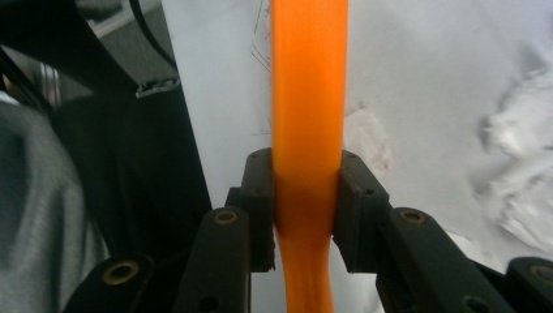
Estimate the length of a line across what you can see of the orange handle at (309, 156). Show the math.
Actual size ≈ 2.1 cm
Edge pixels: (273, 156), (339, 156)
Size in the image = 339 − 273 = 66 px
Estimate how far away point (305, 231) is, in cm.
9.1
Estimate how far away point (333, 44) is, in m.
0.081
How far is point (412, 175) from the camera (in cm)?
15.9
